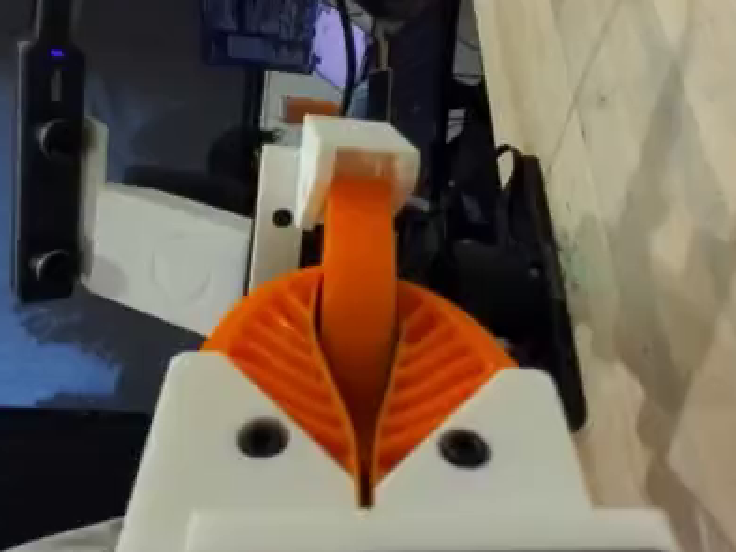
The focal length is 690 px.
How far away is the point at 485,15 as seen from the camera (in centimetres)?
61.8

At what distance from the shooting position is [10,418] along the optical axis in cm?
137.8

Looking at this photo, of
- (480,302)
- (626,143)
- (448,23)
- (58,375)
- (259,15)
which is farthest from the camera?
(58,375)

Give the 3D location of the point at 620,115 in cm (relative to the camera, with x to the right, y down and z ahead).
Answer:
(13.7, -8.8, 37.4)

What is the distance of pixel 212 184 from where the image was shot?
0.347 m

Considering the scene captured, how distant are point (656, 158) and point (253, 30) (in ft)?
4.413

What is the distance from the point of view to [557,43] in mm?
462

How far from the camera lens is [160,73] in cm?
189.5

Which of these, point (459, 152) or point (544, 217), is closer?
point (544, 217)

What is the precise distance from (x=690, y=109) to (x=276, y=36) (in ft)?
4.436

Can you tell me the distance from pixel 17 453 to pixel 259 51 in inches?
39.64

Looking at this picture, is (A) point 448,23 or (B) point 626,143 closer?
(B) point 626,143

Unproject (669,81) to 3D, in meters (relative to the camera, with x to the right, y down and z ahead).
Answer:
(0.146, -0.095, 0.332)

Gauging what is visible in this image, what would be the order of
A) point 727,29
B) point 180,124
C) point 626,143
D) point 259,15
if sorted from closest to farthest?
point 727,29 → point 626,143 → point 259,15 → point 180,124

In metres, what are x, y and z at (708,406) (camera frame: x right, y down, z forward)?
(0.142, 0.055, 0.294)

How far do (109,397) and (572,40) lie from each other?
5.179ft

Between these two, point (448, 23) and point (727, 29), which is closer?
point (727, 29)

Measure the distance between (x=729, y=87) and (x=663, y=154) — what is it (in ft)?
0.165

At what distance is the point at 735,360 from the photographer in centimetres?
28.0

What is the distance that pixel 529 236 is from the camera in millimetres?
464

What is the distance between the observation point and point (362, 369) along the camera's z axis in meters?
0.170

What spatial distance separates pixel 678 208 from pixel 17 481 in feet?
4.494

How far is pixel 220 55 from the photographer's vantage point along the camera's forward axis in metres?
1.596
